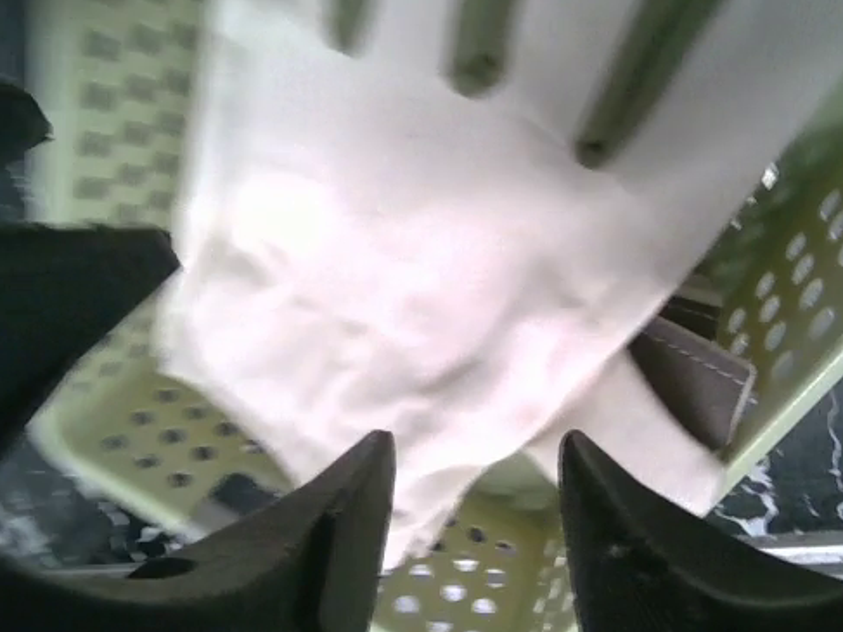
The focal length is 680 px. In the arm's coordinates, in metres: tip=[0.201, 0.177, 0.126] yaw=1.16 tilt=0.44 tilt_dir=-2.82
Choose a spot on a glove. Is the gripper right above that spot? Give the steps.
Glove: at (437, 264)
Going straight down, the gripper lands at: (534, 339)
Offset right in the image ≈ -0.033 m
Offset up in the image ≈ 0.014 m
Image right, in the arm's axes = (cos(yaw), sin(yaw)) = (cos(1.16), sin(1.16)) = (0.399, 0.917)
Image up, in the arm's axes = (-sin(yaw), cos(yaw)) = (-0.917, 0.399)
Move = offset right · image right + offset up · image up = -0.033 · (0.399, 0.917) + 0.014 · (-0.917, 0.399) = (-0.026, -0.025) m
Target = tip + move = (0.201, 0.177) + (-0.026, -0.025) = (0.175, 0.152) m
Distance to move = √((-0.026)² + (-0.025)²) = 0.036 m
Lined up (within 0.02 m)? 0.036 ≥ 0.02, so no
